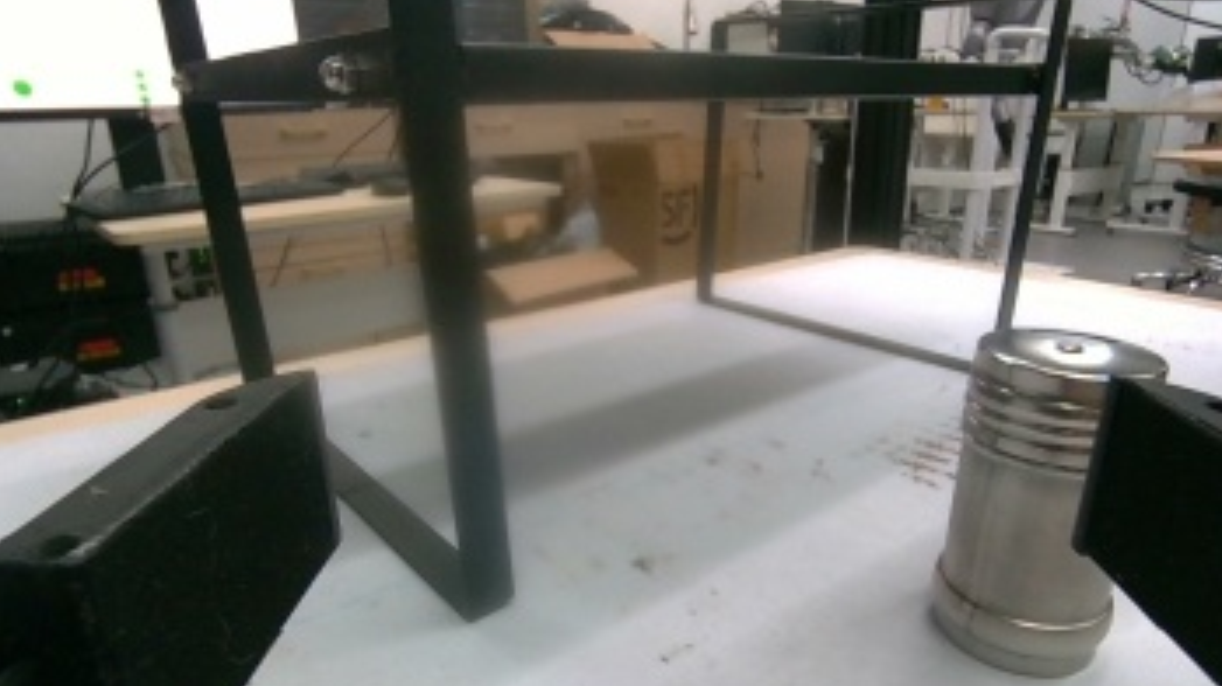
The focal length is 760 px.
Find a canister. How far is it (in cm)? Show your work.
Position in the image: (1020, 589)
Opposite edges: (1003, 665), (1076, 334)
Apparent span = sqrt((1076 - 1003)^2 + (665 - 334)^2) = 339 px
Real span ≈ 8.4 cm
Depth = focal length * real span / apparent span = 760 * 8.4 / 339 = 18.8 cm
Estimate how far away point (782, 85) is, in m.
0.241
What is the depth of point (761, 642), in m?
0.201
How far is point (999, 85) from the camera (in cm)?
33.3
